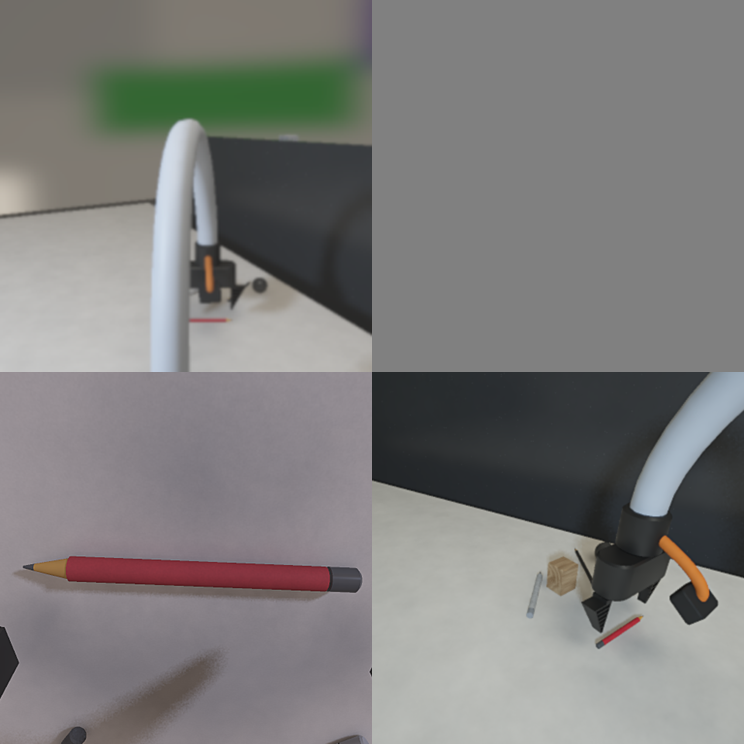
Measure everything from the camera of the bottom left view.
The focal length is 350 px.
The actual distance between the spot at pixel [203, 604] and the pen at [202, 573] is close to 2.2 centimeters.
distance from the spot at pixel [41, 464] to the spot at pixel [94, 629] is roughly 6.7 centimeters
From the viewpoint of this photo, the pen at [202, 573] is 11.2 centimeters away.
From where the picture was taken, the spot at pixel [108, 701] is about 16.7 centimeters away.
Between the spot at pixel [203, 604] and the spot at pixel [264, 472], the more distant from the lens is the spot at pixel [203, 604].
